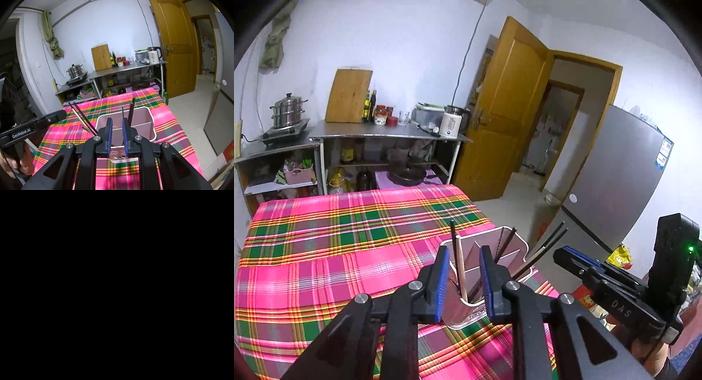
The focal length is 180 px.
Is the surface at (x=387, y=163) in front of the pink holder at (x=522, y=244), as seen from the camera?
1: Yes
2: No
2: No
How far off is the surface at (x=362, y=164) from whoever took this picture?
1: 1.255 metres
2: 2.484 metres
1: 1.255 metres
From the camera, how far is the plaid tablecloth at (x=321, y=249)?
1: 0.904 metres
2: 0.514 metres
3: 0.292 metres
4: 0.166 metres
3: 0.292 metres
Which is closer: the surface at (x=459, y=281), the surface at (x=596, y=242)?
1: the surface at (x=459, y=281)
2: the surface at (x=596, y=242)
1: the surface at (x=459, y=281)
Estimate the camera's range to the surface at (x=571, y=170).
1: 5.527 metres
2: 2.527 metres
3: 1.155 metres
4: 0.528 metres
2: 2.527 metres
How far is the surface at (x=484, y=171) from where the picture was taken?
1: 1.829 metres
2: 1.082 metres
1: 1.829 metres
